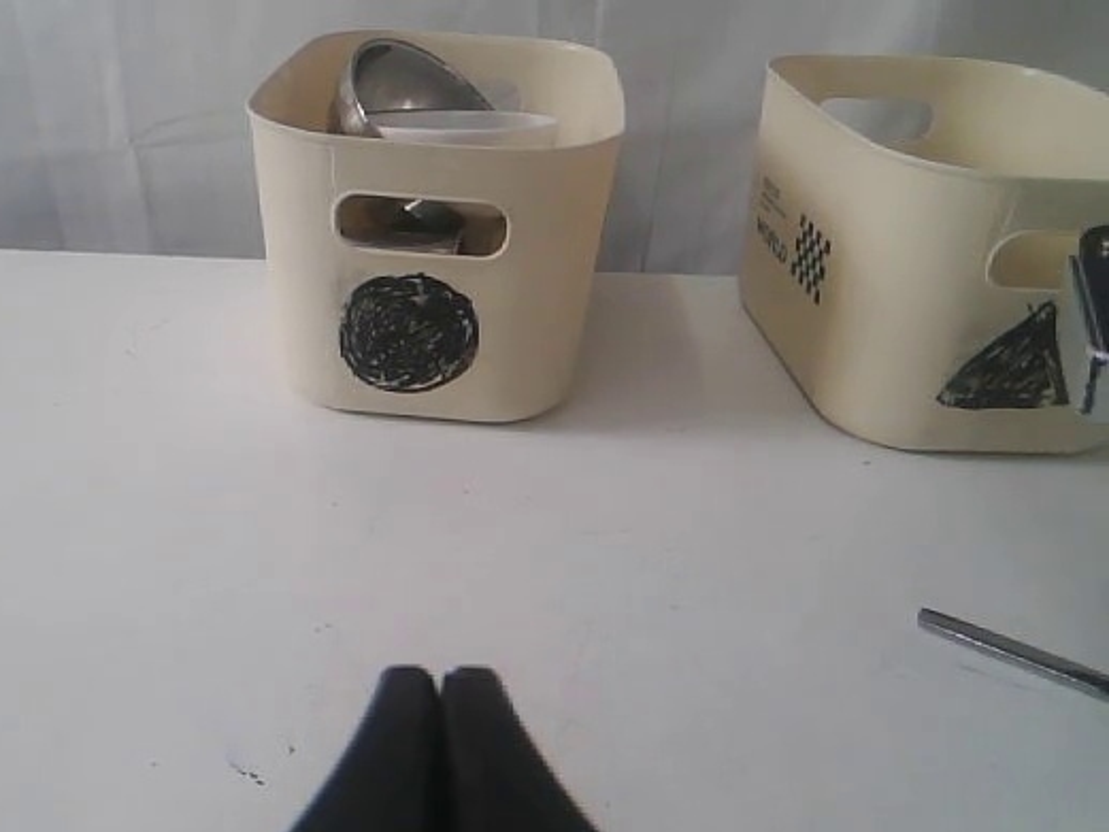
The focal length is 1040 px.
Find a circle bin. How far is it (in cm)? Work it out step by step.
Pixel: (392, 328)
Edges: (262, 214), (599, 236)
Apparent size = sqrt((599 - 262)**2 + (236 - 214)**2) = 338 px
Real size ~ 18.6 cm
Depth = focal length * real size / apparent size = 1040 * 18.6 / 338 = 57.2 cm
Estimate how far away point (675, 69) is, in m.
0.82
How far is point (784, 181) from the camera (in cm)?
67.2
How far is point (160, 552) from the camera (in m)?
0.48
